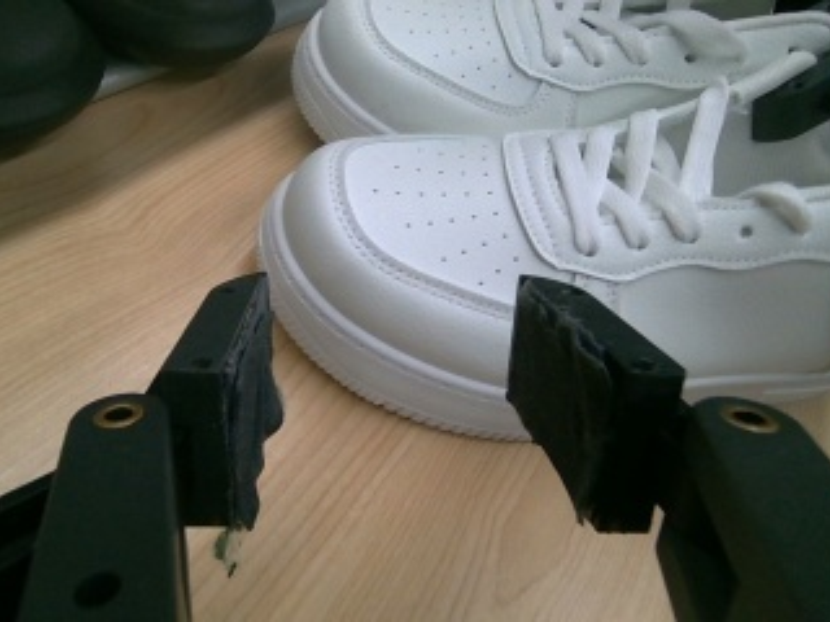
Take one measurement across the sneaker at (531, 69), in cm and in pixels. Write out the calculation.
Actual size ~ 18.3 cm
Edge pixels: (294, 69), (758, 69)
Size in the image = 758 - 294 = 464 px
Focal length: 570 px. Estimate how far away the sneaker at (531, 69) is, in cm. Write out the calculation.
Depth = focal length * actual size / size in the image = 570 * 18.3 / 464 = 22.5 cm
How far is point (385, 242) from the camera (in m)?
0.167
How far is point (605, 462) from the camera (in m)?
0.077
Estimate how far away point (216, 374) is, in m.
0.073
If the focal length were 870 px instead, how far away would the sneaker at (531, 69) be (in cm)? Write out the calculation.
Depth = focal length * actual size / size in the image = 870 * 18.3 / 464 = 34.3 cm
